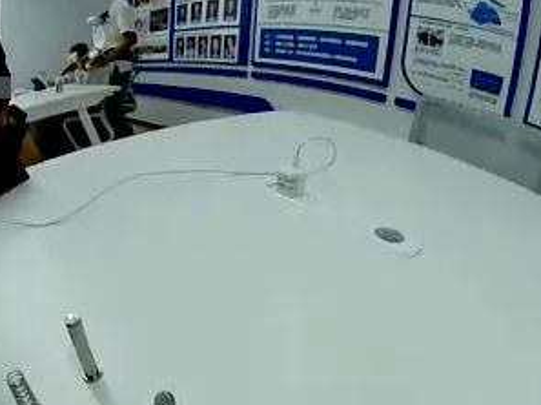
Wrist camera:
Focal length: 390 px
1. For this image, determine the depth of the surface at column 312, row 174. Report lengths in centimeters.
68.2
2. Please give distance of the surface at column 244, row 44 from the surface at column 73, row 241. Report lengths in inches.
113.0
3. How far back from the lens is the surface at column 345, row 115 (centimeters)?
252.4
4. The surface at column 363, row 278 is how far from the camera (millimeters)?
389
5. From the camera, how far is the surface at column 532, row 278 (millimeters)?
423
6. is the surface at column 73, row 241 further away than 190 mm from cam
Yes.
